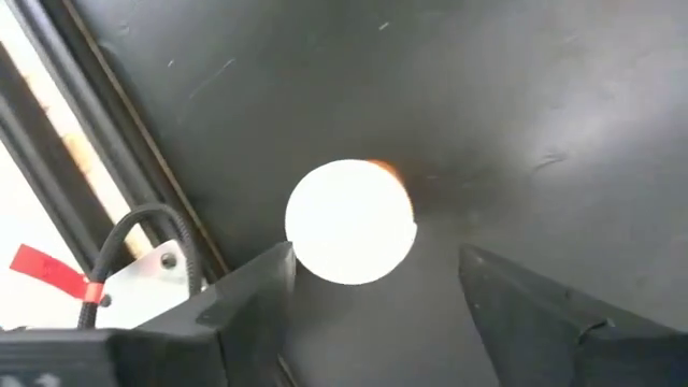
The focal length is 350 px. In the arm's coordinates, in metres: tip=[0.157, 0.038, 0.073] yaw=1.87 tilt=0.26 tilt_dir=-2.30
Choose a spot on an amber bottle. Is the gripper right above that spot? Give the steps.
Amber bottle: pixel (352, 221)
Spot straight below the gripper: (380, 249)
Offset right in the picture ≈ -0.010 m
Offset up in the picture ≈ 0.008 m
Picture right, in the arm's axes = (cos(yaw), sin(yaw)) = (cos(1.87), sin(1.87)) = (-0.295, 0.956)
Picture up, in the arm's axes = (-sin(yaw), cos(yaw)) = (-0.956, -0.295)
Move = offset right · picture right + offset up · picture up = -0.010 · (-0.295, 0.956) + 0.008 · (-0.956, -0.295) = (-0.005, -0.012) m
New position = tip + move = (0.157, 0.038) + (-0.005, -0.012) = (0.152, 0.026) m
Distance to move = √((-0.005)² + (-0.012)²) = 0.013 m
Lined up (within 0.02 m)? 0.013 < 0.02, so yes
